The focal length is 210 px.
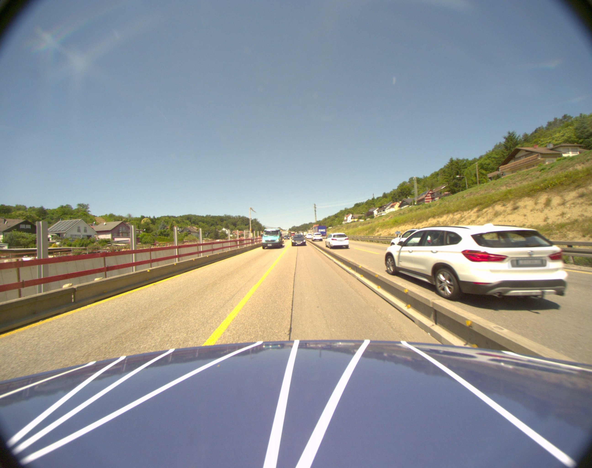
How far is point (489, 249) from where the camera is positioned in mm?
3570

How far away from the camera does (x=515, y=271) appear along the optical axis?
3.00m

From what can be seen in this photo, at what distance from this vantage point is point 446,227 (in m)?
21.8

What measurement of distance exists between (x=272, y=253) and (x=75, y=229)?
9995cm

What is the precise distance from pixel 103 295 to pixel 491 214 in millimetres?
25749

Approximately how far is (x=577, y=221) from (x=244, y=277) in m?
18.3

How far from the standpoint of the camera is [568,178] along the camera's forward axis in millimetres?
15254

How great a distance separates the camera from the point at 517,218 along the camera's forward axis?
15291 mm

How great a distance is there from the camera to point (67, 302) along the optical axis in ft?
15.2

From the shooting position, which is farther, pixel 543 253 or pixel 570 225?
pixel 570 225

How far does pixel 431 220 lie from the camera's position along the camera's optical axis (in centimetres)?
2625

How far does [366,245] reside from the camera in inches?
987

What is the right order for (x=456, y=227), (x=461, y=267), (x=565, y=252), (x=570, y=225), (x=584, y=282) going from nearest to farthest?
(x=584, y=282), (x=565, y=252), (x=461, y=267), (x=570, y=225), (x=456, y=227)

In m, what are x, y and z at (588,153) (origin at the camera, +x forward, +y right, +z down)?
(25.66, 35.94, -10.14)

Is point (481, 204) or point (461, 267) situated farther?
point (481, 204)

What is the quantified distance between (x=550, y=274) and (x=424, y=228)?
26.2m

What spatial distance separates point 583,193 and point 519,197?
4.68 meters

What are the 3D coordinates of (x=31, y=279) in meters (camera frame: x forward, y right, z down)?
(25.32, -32.40, 5.21)

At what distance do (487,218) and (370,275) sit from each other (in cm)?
1930

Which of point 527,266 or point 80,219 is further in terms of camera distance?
point 80,219

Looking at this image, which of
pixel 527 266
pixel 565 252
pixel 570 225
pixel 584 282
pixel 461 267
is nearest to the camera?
pixel 584 282

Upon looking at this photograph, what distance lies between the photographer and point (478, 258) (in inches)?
147

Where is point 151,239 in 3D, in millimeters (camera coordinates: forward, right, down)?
(75045, -52519, 1100)
